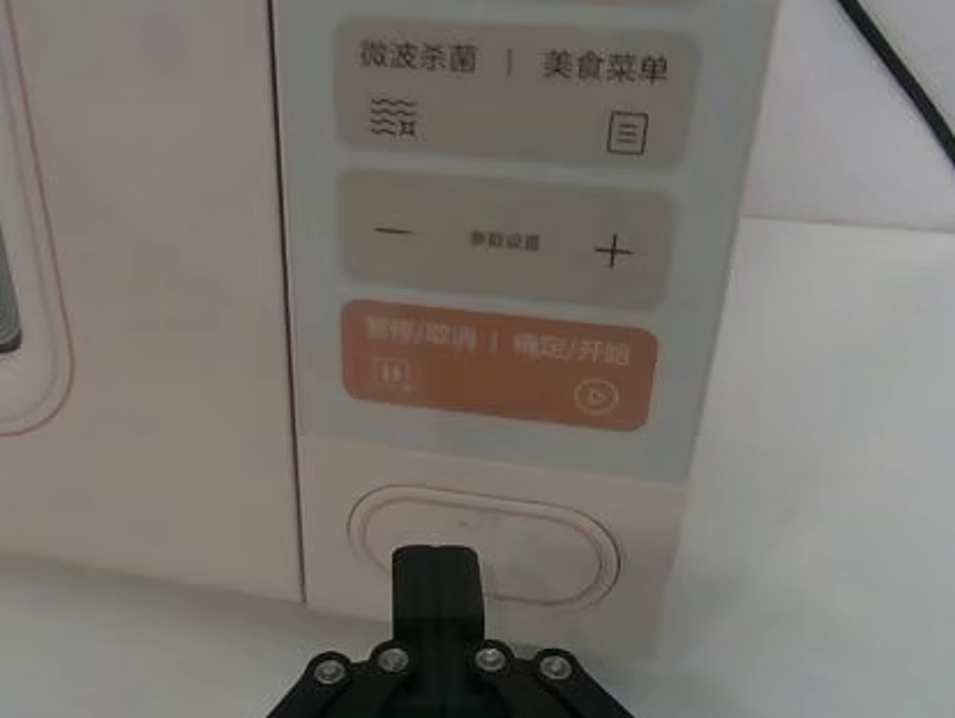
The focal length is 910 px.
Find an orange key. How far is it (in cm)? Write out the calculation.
Location: (497, 365)
Edge pixels: (339, 349), (654, 382)
Apparent span = √((654 − 339)² + (382 − 349)²) = 317 px
True span ≈ 5.9 cm
Depth = focal length × true span ÷ apparent span = 910 × 5.9 ÷ 317 = 16.9 cm
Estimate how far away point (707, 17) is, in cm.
13.6
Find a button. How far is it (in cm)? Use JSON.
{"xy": [540, 534], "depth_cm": 18.8}
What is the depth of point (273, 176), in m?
0.164
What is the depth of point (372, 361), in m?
0.177
